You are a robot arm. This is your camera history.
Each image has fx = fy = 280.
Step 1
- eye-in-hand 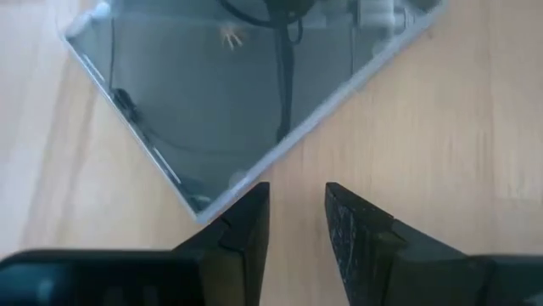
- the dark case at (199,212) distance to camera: 12.3 cm
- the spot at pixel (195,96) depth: 13.2 cm
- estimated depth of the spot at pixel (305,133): 12.4 cm
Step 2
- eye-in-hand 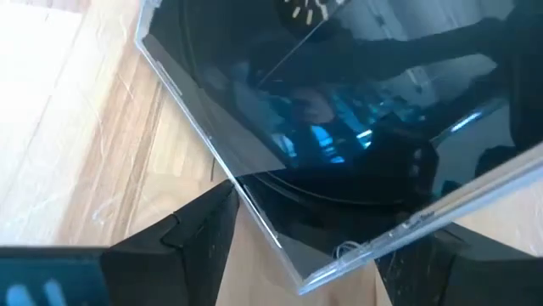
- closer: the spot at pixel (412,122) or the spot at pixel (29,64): The spot at pixel (412,122)
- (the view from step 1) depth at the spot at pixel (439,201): 11.2 cm
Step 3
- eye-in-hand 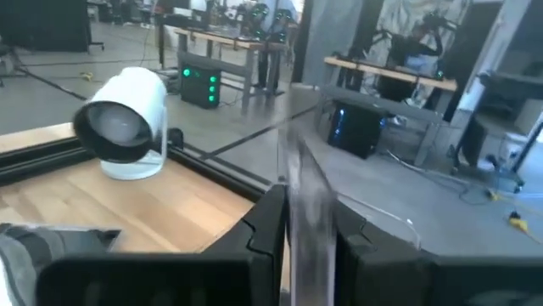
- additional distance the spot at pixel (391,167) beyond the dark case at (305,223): 278.5 cm
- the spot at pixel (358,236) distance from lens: 6.4 cm
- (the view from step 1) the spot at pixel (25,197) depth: 14.4 cm
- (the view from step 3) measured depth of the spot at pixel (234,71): 358.0 cm
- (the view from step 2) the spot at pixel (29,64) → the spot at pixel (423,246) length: 15.4 cm
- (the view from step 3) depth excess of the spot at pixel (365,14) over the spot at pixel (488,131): 81.9 cm
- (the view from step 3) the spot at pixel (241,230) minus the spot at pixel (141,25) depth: -441.9 cm
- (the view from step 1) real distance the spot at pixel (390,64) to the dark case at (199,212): 10.9 cm
